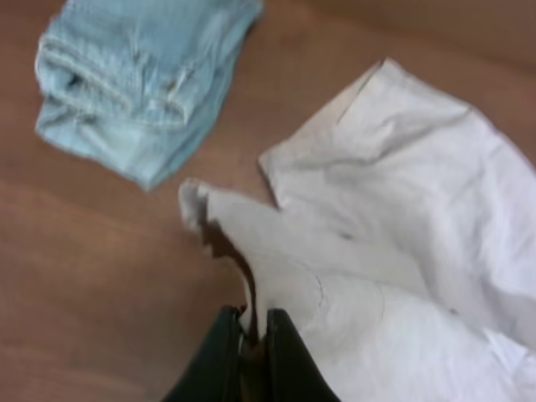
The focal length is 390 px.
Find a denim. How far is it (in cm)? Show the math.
Pixel: (141, 40)
Opposite edges: (49, 27), (223, 100)
Size in pixels = sqrt((223 - 49)^2 + (100 - 27)^2) = 189 px
Physical size: about 21.3 cm
Distance = focal length * physical size / size in pixels = 390 * 21.3 / 189 = 44.0 cm
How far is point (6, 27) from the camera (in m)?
0.523
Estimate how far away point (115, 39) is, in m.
0.468
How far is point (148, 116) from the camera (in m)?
0.461
